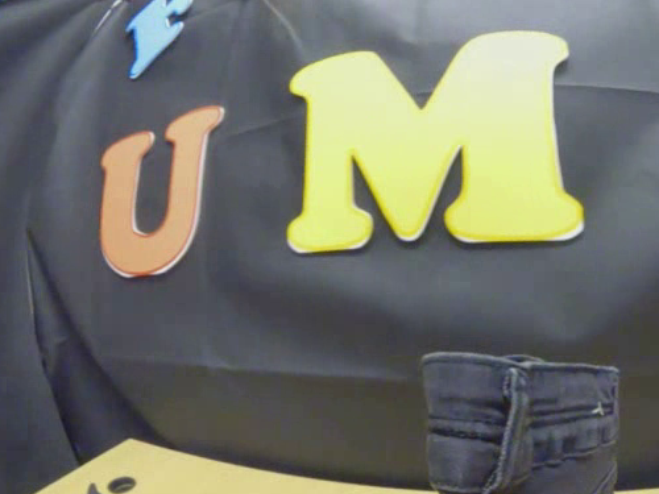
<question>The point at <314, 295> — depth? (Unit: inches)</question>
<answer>19.8</answer>
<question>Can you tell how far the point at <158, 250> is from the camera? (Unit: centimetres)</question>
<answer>61.5</answer>
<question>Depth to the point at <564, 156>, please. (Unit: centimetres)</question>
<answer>37.5</answer>
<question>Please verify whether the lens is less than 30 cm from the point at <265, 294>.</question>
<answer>No</answer>
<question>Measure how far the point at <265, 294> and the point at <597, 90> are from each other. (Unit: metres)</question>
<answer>0.476</answer>
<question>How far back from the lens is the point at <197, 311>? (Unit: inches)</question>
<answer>23.3</answer>
